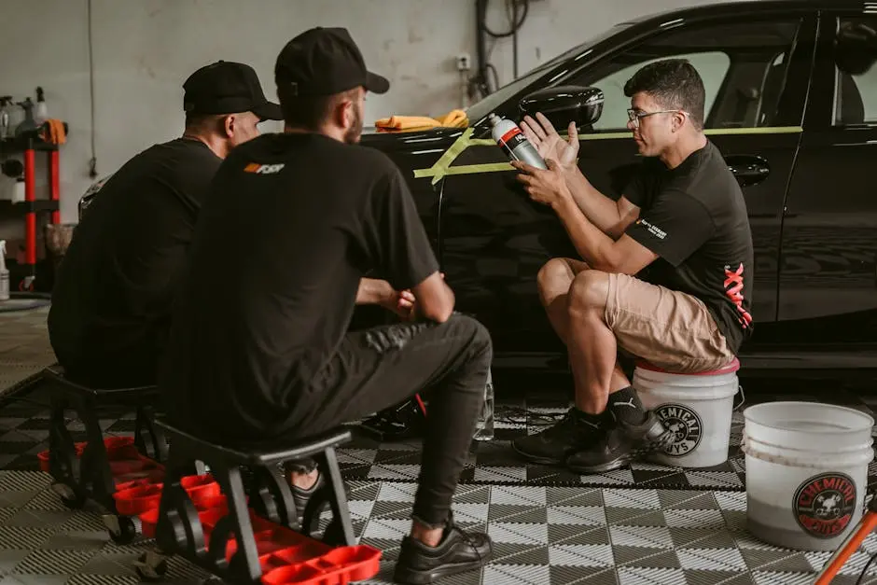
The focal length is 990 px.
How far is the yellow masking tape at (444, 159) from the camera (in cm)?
334.8
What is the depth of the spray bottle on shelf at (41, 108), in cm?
669.9
